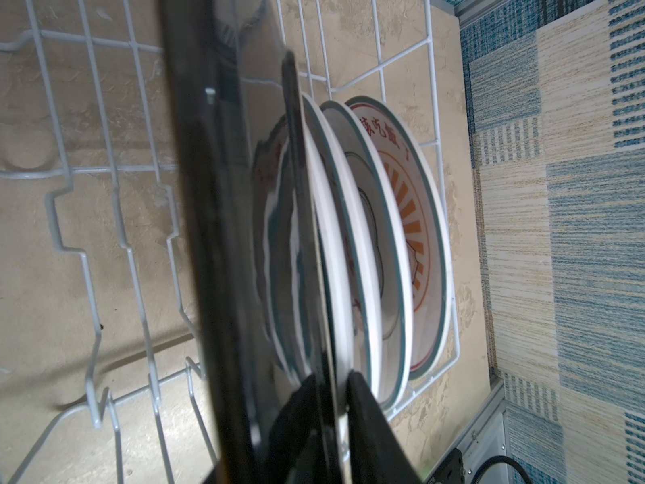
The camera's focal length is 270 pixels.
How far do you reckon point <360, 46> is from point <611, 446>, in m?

~0.761 m

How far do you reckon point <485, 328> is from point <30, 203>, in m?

~0.766 m

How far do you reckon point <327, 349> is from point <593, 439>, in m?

~0.743 m

